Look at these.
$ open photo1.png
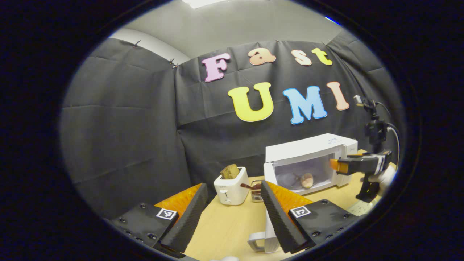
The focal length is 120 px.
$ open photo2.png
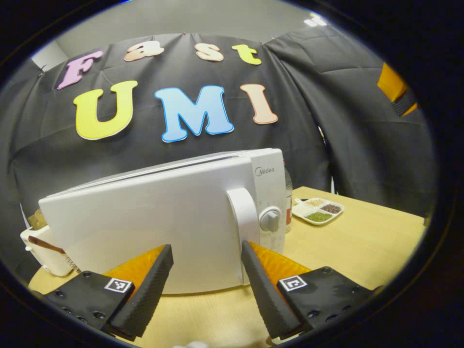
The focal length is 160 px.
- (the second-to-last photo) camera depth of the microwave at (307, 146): 453 mm.
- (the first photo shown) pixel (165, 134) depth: 761 mm.
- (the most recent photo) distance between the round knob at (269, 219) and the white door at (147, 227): 184 mm.
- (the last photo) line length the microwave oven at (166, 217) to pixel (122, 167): 531 mm.
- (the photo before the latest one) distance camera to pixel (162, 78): 812 mm.
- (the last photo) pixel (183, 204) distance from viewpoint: 155 mm.
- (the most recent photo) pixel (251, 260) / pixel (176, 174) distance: 118 mm.
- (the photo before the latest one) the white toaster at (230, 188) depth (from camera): 462 mm.
